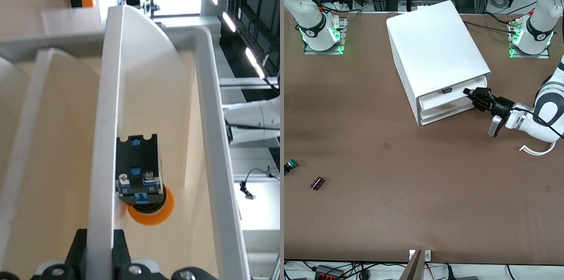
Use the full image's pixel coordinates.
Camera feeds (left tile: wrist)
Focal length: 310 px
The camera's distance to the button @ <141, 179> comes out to 7 in.
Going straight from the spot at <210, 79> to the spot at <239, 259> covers 5 in.
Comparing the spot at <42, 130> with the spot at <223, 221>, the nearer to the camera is the spot at <223, 221>.
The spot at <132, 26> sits 9 in from the camera.
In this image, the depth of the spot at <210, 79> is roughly 9 in.
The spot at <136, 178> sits 7 in from the camera.
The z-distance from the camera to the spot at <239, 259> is 6 in.
